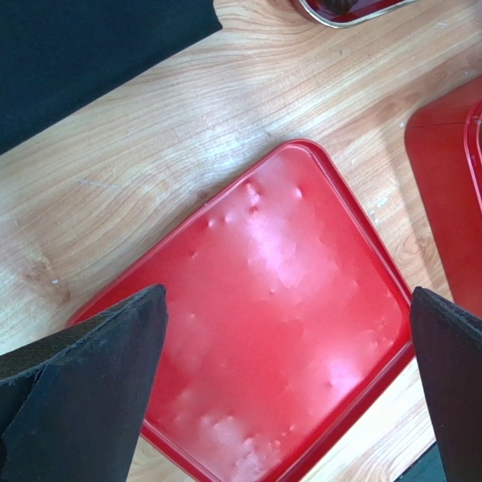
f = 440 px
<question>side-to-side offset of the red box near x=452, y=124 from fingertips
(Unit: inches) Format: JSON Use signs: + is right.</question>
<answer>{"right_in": 3.9}</answer>
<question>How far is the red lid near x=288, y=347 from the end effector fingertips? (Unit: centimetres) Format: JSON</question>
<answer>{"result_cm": 14.4}</answer>
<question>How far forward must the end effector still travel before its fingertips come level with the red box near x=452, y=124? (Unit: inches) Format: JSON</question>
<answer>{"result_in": 5.8}</answer>
